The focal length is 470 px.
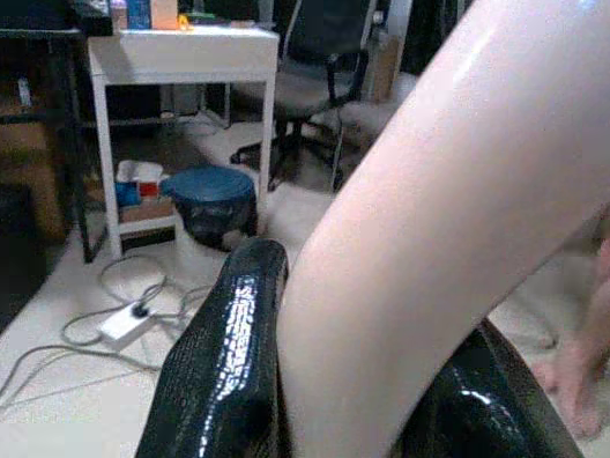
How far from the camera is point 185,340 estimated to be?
0.205ft

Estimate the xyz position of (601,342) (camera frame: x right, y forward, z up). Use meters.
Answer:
(0.584, 0.948, -0.224)

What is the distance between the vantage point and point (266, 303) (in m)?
0.06

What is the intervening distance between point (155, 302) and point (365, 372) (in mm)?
1178

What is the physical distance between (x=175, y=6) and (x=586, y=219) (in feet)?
4.14

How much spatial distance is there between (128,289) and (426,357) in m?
1.23

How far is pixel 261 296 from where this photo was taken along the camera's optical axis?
6.4 cm

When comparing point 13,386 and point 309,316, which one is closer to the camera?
point 309,316

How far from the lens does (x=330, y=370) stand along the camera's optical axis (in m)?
0.06

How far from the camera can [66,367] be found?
963mm

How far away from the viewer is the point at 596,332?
0.95 m

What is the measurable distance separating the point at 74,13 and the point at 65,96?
0.646ft

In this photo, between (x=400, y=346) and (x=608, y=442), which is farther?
(x=608, y=442)

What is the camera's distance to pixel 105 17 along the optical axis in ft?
3.10

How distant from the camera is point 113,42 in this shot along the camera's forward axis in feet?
3.41

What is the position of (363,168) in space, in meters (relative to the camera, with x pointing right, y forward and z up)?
(0.008, 0.064, 0.008)

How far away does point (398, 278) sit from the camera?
0.194ft

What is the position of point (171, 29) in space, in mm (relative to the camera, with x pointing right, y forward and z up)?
(-341, 1156, 508)

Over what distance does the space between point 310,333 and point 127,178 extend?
1.39 m

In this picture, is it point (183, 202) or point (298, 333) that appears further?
point (183, 202)
